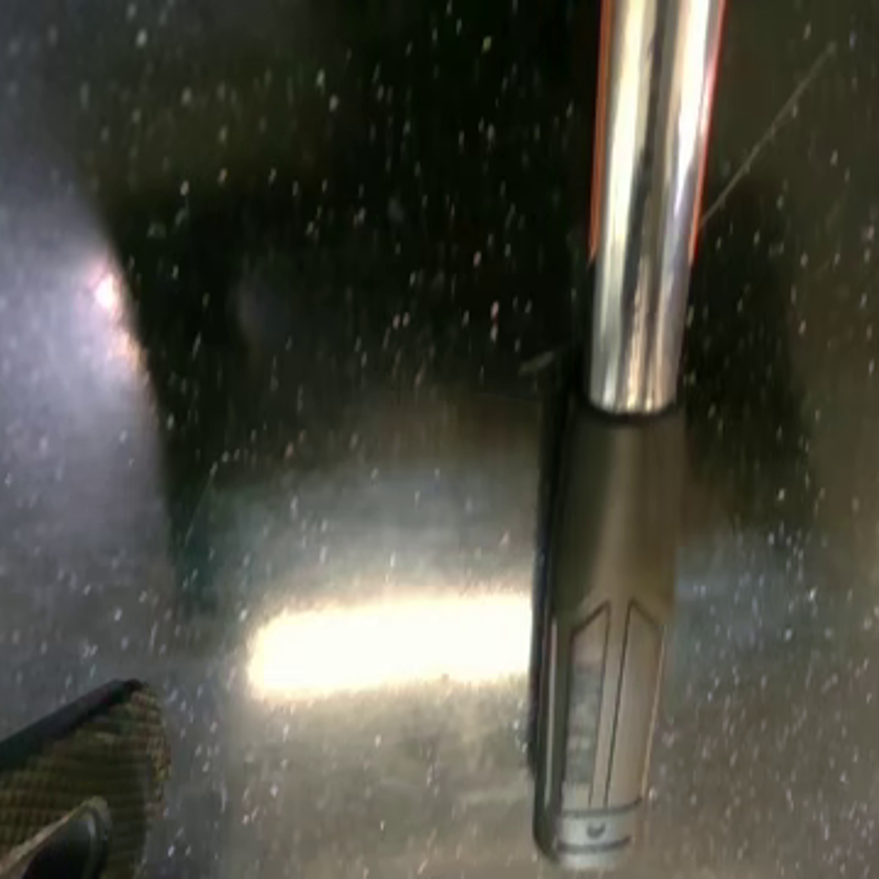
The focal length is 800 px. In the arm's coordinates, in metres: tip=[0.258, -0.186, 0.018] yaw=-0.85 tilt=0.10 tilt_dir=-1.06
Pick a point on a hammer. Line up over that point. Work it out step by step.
Hammer: pixel (606, 609)
Where the gripper would land: (523, 578)
Error right in the picture ≈ 0.012 m
Error up in the picture ≈ 0.000 m
Picture right, in the arm's axes = (cos(yaw), sin(yaw)) = (cos(-0.85), sin(-0.85)) = (0.660, -0.751)
Picture up, in the arm's axes = (-sin(yaw), cos(yaw)) = (0.751, 0.660)
Move = error right × picture right + error up × picture up = 0.012 × (0.660, -0.751) + 0.000 × (0.751, 0.660) = (0.008, -0.009) m
Target = tip + move = (0.258, -0.186) + (0.008, -0.009) = (0.266, -0.195) m
Distance to move = √(0.008² + (-0.009)²) = 0.012 m
Lined up before the move (within 0.02 m)? 0.012 < 0.02, so yes
